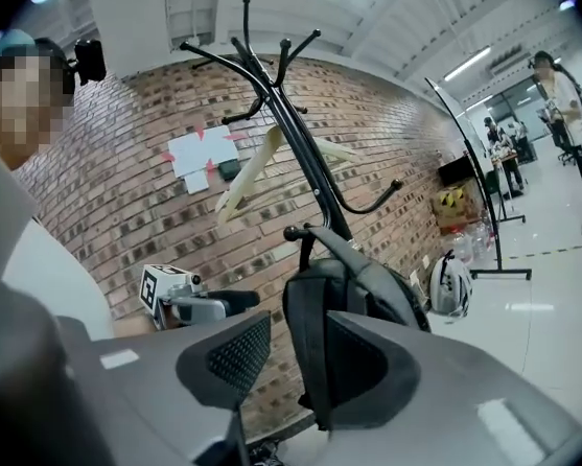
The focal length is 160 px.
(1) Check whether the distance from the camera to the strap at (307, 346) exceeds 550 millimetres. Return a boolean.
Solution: false
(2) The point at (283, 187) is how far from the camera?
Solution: around 385 millimetres
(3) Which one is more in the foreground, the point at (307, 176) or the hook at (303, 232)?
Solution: the hook at (303, 232)
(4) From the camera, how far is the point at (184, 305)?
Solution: around 186 millimetres
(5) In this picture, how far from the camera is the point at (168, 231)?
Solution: around 560 millimetres
